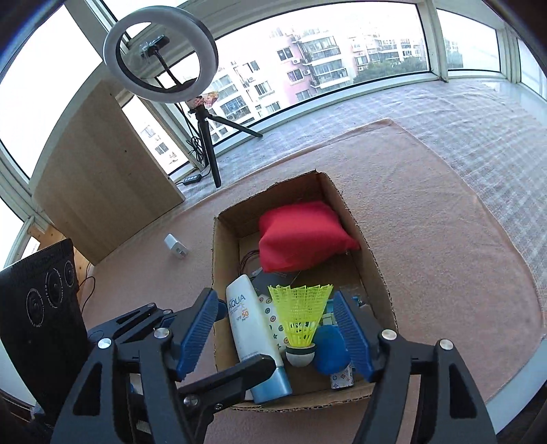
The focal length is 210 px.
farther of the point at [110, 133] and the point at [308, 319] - The point at [110, 133]
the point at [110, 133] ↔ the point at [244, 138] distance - 36.8 centimeters
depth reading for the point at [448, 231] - 20.6 centimeters
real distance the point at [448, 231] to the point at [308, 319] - 21.5 centimeters
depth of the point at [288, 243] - 21.8 centimeters
